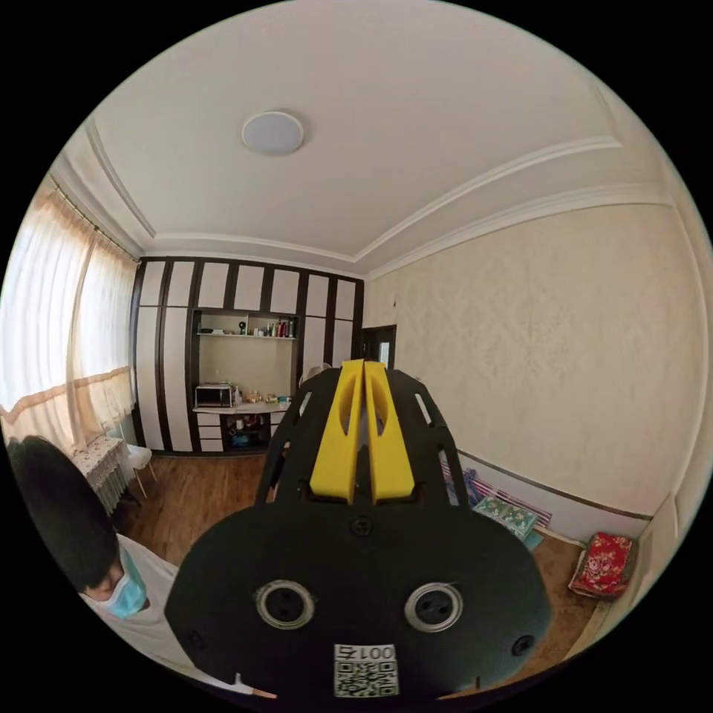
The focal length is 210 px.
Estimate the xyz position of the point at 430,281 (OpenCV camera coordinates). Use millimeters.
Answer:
(959, -1104, 2568)

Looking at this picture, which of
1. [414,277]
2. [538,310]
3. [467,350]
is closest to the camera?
[538,310]

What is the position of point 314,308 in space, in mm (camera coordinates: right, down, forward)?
(-761, -953, 3477)

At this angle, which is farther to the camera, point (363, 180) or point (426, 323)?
point (426, 323)

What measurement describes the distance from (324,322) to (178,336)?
2.40m

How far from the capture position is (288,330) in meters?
3.59

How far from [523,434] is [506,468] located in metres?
0.39

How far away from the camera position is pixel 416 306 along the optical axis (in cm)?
279.8

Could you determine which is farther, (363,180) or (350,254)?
(350,254)

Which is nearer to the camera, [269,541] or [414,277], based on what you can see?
[269,541]

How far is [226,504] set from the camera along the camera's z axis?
1.91 m

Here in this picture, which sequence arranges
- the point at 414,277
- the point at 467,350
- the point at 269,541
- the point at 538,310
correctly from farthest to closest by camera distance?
1. the point at 414,277
2. the point at 467,350
3. the point at 538,310
4. the point at 269,541

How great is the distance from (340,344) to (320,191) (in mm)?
2582

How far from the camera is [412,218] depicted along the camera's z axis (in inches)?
80.65

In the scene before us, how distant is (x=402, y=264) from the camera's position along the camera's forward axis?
302.9cm

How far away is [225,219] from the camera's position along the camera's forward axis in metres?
1.74

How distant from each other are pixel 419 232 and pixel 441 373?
181.2cm

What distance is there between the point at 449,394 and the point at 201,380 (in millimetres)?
3789

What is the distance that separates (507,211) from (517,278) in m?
0.79

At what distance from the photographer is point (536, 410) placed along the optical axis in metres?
1.39

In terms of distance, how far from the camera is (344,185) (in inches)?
59.07

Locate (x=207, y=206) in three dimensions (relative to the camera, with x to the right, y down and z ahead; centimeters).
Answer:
(-154.8, -160.5, 143.3)

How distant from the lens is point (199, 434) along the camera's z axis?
267.2 centimetres
